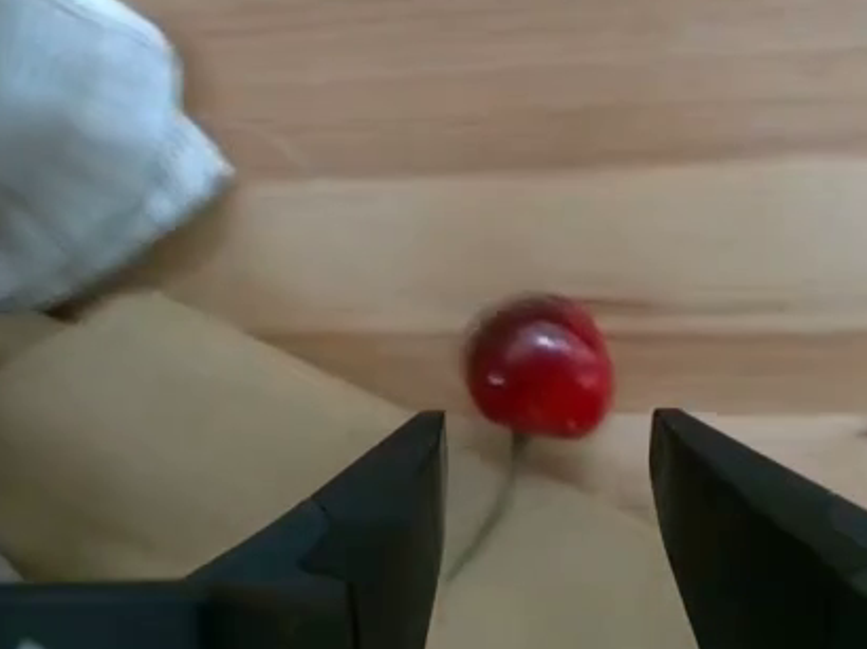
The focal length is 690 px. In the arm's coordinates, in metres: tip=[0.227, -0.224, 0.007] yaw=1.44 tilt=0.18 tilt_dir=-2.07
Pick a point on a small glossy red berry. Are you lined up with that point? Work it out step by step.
Small glossy red berry: at (540, 368)
Going straight down, the gripper lands at: (560, 430)
Gap right in the image ~ -0.004 m
Gap up in the image ~ 0.011 m
Image right, in the arm's axes = (cos(yaw), sin(yaw)) = (cos(1.44), sin(1.44)) = (0.130, 0.991)
Image up, in the arm's axes = (-sin(yaw), cos(yaw)) = (-0.991, 0.130)
Move = gap right * image right + gap up * image up = -0.004 * (0.130, 0.991) + 0.011 * (-0.991, 0.130) = (-0.011, -0.003) m
New position = tip + move = (0.227, -0.224) + (-0.011, -0.003) = (0.216, -0.227) m
Length of the move = sqrt((-0.011)**2 + (-0.003)**2) = 0.011 m
Lined up (within 0.02 m)? 0.011 < 0.02, so yes
